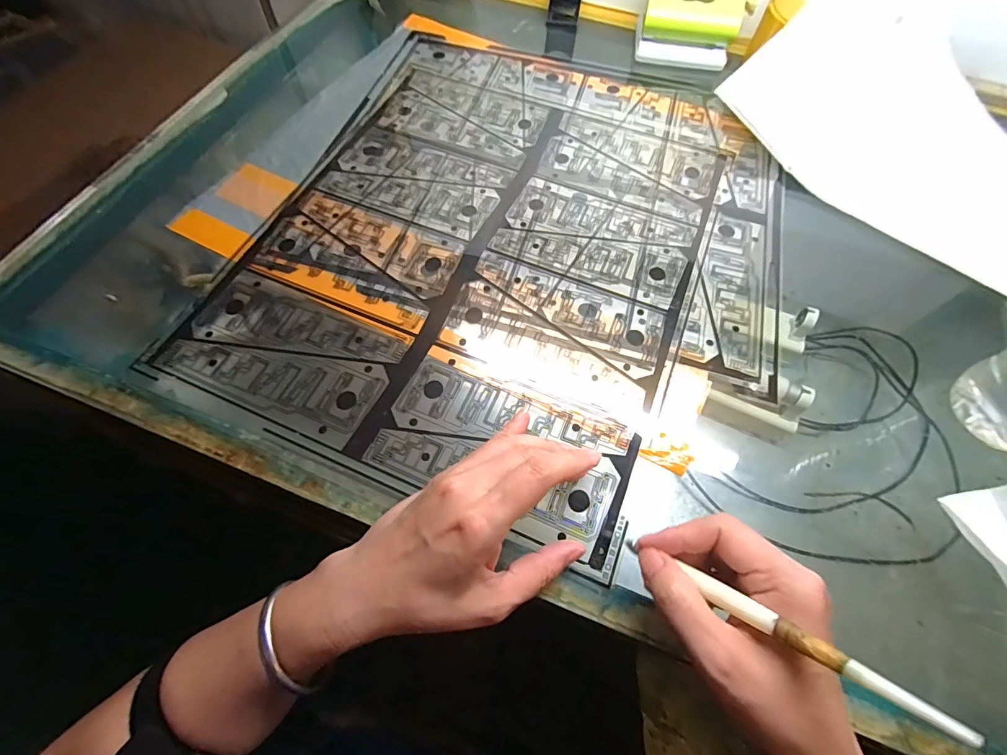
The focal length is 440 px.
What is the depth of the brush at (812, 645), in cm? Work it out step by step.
Opposite edges: (690, 579), (985, 744)
Actual size parallel to the image plane ≈ 14.9 cm
Size in pixels = √((985 − 690)² + (744 − 579)²) = 338 px
Distance from the camera = focal length × actual size / size in pixels = 440 × 14.9 / 338 = 19.4 cm
